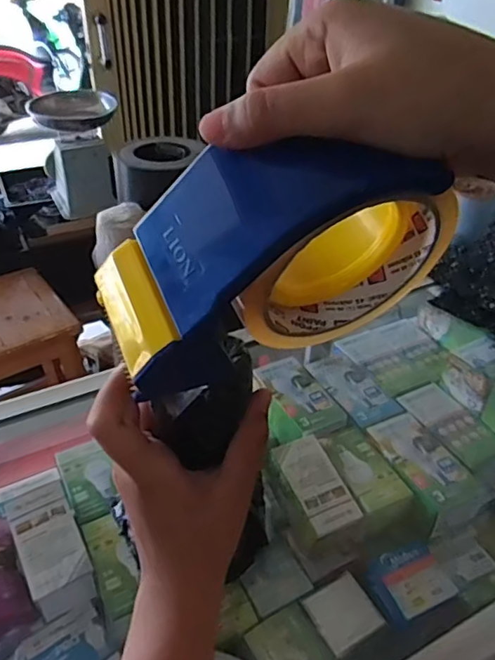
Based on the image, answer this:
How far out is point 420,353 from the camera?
0.754 meters

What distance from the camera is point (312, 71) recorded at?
204 mm

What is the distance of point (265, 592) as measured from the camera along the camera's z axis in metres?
0.547

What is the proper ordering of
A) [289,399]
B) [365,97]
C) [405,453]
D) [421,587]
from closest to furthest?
[365,97], [421,587], [405,453], [289,399]

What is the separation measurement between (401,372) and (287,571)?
0.284 metres

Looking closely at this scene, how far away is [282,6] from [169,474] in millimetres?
2384

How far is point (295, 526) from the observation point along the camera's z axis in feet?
1.985

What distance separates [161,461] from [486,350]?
52.0 cm

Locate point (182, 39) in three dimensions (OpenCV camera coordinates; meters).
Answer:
(-0.271, -1.206, 2.255)

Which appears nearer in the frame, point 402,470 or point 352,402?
point 402,470

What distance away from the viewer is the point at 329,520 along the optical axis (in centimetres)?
55.3

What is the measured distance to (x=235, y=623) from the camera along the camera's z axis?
52.3cm

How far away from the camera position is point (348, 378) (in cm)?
70.2

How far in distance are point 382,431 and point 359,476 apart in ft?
0.231

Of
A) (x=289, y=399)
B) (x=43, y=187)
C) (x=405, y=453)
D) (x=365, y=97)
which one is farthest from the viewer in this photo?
(x=43, y=187)

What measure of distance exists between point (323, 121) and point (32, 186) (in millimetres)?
2037

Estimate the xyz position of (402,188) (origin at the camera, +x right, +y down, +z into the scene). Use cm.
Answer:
(5.4, -4.9, 19.3)

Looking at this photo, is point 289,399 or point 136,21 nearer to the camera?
point 289,399

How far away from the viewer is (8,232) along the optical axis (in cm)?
151.8

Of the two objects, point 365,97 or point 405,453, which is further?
point 405,453

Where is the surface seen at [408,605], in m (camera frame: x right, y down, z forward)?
(0.147, 0.251, 0.529)

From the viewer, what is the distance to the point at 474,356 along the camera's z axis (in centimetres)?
66.5

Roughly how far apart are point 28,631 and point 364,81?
1.729 ft
